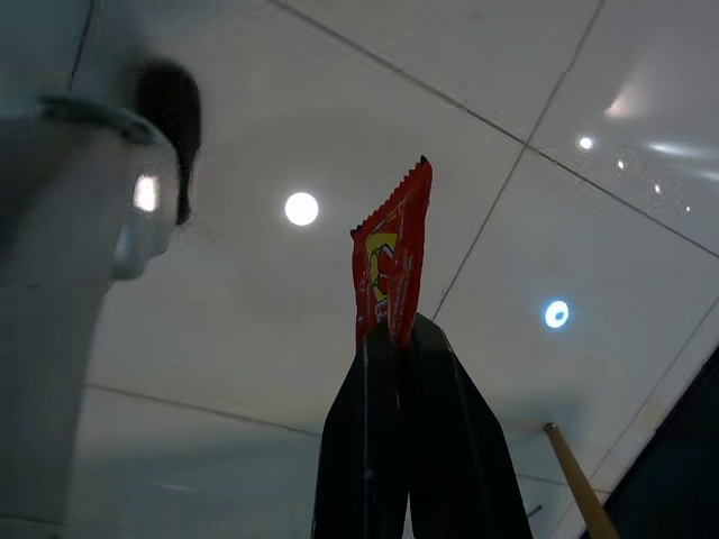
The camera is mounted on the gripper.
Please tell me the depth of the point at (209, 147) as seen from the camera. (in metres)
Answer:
0.57 m
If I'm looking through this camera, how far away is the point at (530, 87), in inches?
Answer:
26 in
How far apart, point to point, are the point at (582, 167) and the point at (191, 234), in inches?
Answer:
24 in
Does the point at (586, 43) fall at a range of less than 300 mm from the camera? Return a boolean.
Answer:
False
